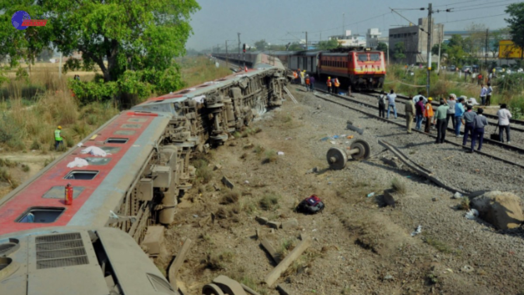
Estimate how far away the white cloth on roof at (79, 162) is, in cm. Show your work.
Endpoints: (66, 165), (88, 163)
Real size ≈ 36.3 cm
Size in pixels = sqrt((88 - 66)^2 + (165 - 163)^2) = 22 px
Focal length ≈ 470 px
Depth = focal length * real size / size in pixels = 470 * 36.3 / 22 = 775.5 cm
